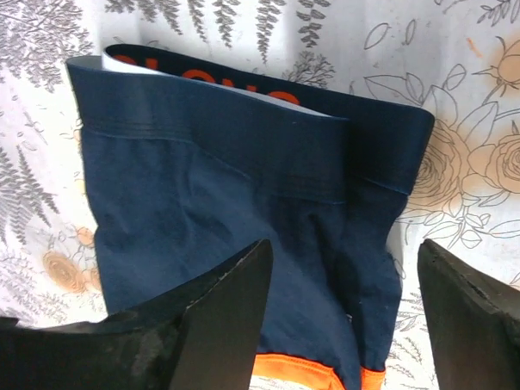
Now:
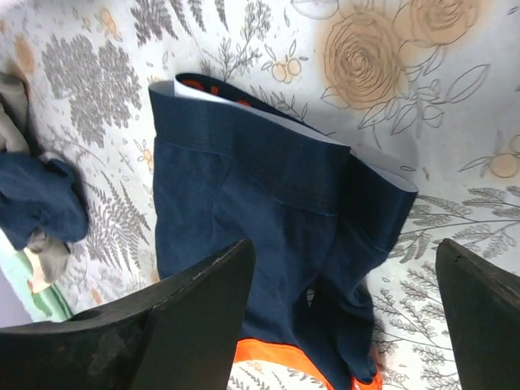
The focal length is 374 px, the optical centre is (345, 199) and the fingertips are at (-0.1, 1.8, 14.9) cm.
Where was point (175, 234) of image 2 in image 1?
[120, 245]
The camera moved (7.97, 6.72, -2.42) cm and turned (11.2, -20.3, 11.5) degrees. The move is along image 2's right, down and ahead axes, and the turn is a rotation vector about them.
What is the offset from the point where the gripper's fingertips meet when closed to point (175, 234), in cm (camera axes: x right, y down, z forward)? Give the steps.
Match in image 1: (120, 245)
Lens distortion: small
With the camera's turn undone = (120, 245) rotated by (-11.2, 20.3, -11.5) degrees = (286, 340)
Shift in x = 286 − 175 = 111 px
Pixels from centre = 286 − 345 = -59 px
Depth = (focal length × move right − pixels from centre × move ahead) / shift = (374 × 7.97 − (-59) × (-2.42)) / 111 = (2980.78 − 142.78) / 111 = 2838 / 111 = 25.6 cm
Right of the camera = (x − centre x) × depth / focal length = (175 − 345) × 25.6 / 374 = -11.6 cm
Down from the camera = (y − centre y) × depth / focal length = (234 − 199) × 25.6 / 374 = 2.4 cm
From the fingertips = (right, down, depth) − fingertips = (-11.6, 2.4, 25.6) − (-0.1, 1.8, 14.9) = (-11.5, 0.6, 10.7) cm
Would the fingertips close on that exact spot? no
